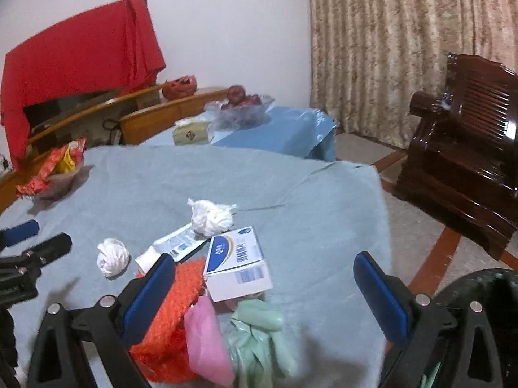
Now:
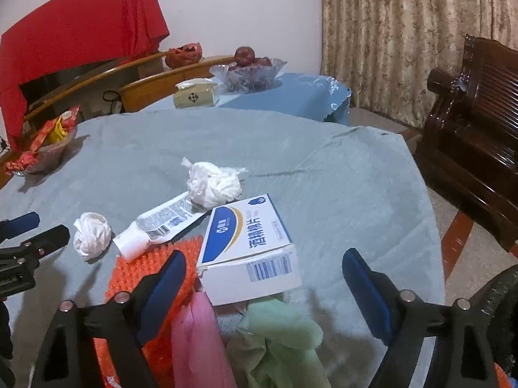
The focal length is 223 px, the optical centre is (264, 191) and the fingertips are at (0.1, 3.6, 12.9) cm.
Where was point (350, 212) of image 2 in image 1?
[319, 238]
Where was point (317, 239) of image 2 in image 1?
[289, 258]
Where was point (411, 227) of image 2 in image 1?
[367, 247]
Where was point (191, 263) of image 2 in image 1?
[197, 275]
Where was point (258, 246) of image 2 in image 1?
[243, 261]
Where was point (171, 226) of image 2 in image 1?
[179, 250]
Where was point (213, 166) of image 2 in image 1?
[211, 204]
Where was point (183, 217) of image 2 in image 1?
[189, 243]
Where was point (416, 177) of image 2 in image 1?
[377, 206]
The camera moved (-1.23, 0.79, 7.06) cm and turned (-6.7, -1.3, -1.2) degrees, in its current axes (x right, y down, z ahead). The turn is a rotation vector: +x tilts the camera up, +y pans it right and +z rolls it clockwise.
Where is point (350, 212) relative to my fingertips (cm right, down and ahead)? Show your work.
Match in image 1: (319, 238)
Lens distortion: too large to triangulate
Depth by eye ≈ 22.1 cm
Right of the camera ≈ 9.1 cm
Down from the camera ≈ 2.3 cm
From the fingertips = (right, down, depth) - fingertips = (9.1, 2.3, 22.1) - (0.1, 3.6, 12.9) = (9.0, -1.3, 9.2) cm
Would the fingertips close on that exact spot? no
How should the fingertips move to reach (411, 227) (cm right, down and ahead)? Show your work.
Match in image 1: (367, 247)
Lens distortion: too large to triangulate
Depth by eye ≈ 17.8 cm
Right of the camera ≈ 14.3 cm
Down from the camera ≈ 3.5 cm
From the fingertips = (right, down, depth) - fingertips = (14.3, 3.5, 17.8) - (0.1, 3.6, 12.9) = (14.2, -0.1, 4.9) cm
Would the fingertips close on that exact spot? no
